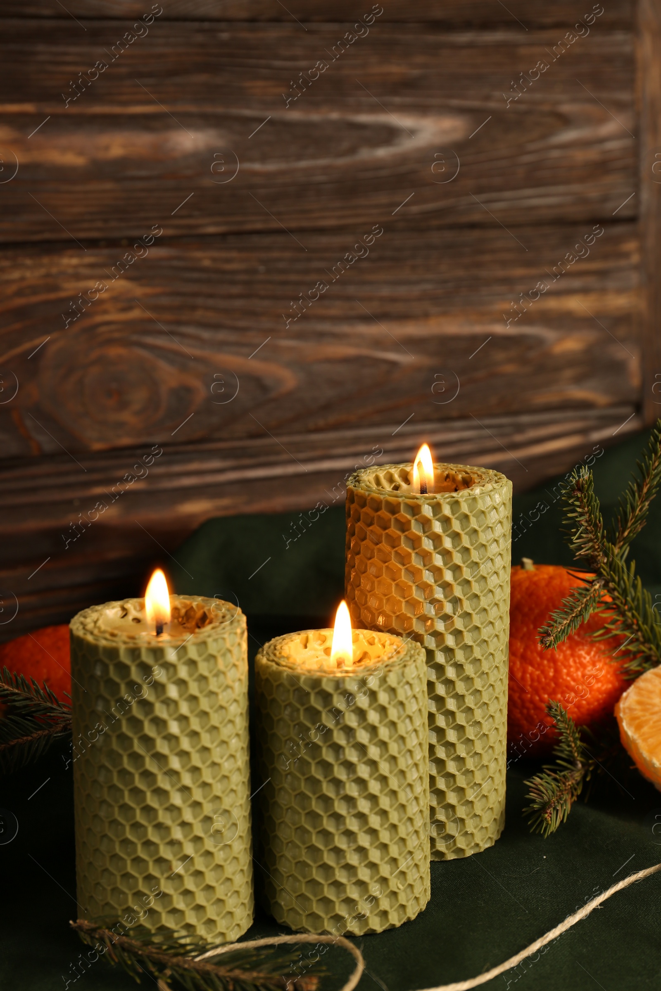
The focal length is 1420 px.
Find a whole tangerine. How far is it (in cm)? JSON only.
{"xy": [557, 667], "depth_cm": 43.5}
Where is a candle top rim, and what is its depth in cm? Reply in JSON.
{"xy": [137, 628], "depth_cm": 37.0}
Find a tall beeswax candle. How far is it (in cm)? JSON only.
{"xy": [450, 618], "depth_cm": 38.6}
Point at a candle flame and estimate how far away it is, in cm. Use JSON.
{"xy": [342, 638], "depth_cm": 36.6}
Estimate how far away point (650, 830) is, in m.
0.408
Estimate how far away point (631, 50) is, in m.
0.581
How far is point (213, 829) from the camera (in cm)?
35.1
